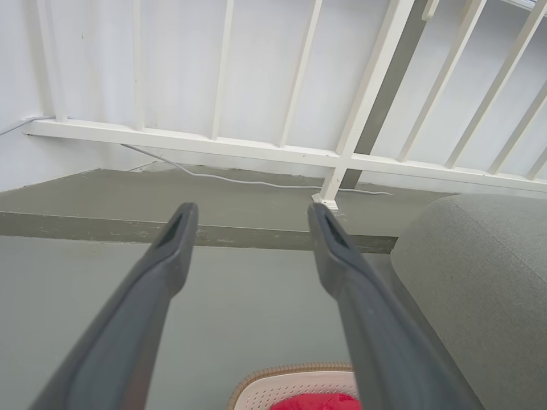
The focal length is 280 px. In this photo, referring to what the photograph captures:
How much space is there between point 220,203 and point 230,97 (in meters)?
0.365

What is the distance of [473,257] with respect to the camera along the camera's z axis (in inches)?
21.01

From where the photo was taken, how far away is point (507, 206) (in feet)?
1.928

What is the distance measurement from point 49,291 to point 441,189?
1.404 meters

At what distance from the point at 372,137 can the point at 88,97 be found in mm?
920

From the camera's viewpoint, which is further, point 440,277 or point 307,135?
point 307,135

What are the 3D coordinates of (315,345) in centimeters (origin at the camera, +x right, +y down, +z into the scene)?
(8.8, 29.8, 61.1)

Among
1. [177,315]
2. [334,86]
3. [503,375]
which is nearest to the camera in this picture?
[503,375]

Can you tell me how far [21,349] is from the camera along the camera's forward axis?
1.467ft

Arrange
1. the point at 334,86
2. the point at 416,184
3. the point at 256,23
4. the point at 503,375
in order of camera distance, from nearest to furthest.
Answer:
1. the point at 503,375
2. the point at 256,23
3. the point at 334,86
4. the point at 416,184

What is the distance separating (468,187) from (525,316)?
88.4cm

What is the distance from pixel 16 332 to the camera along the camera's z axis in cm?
46.5

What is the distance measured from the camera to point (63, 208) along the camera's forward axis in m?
0.647

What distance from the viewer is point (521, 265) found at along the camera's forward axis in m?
0.478

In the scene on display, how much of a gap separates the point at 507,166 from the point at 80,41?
140.2 cm

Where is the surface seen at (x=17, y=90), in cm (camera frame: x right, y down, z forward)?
(-57.7, -26.1, 54.9)

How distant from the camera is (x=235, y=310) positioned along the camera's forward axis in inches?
24.86

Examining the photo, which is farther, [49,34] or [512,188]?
[512,188]

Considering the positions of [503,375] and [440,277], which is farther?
[440,277]

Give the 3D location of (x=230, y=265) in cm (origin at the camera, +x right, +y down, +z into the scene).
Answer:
(-11.3, 15.7, 73.1)

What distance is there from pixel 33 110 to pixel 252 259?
2.174 ft

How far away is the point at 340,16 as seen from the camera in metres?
0.850

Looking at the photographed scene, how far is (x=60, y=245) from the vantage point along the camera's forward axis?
642mm
